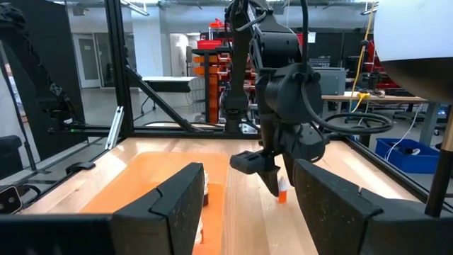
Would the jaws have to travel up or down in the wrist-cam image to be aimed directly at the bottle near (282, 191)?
That's a move down.

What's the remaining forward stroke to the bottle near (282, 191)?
26.1 cm along the approach axis.

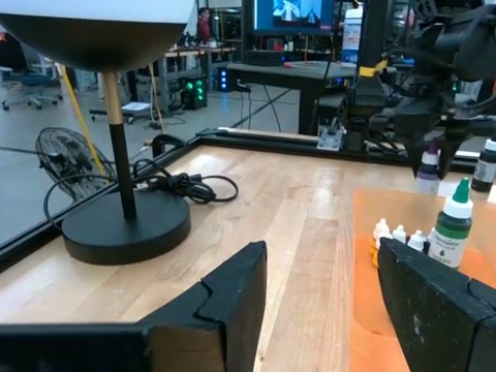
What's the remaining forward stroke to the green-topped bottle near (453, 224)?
19.0 cm along the approach axis.

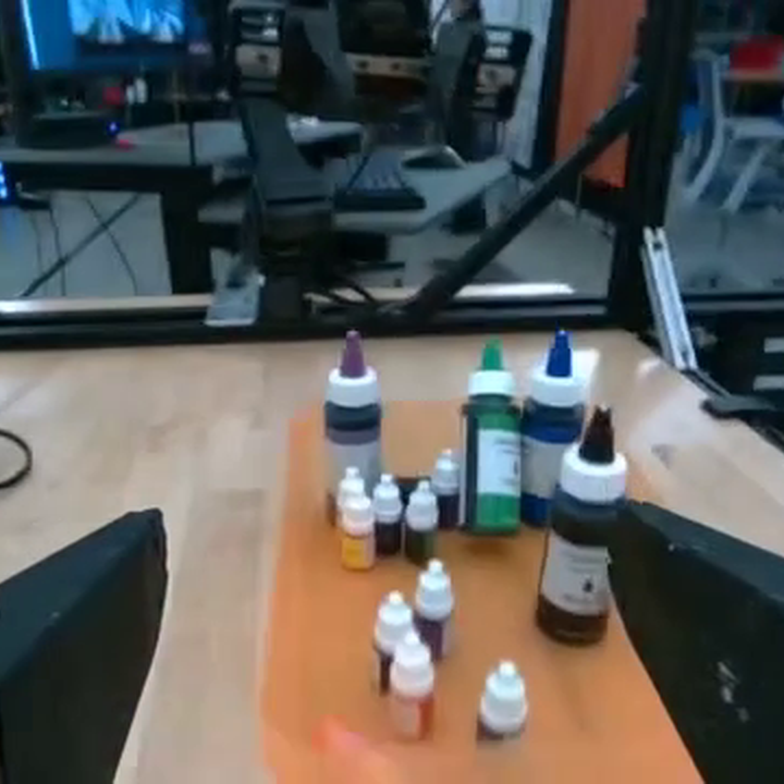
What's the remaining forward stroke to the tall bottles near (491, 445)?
27.0 cm along the approach axis.

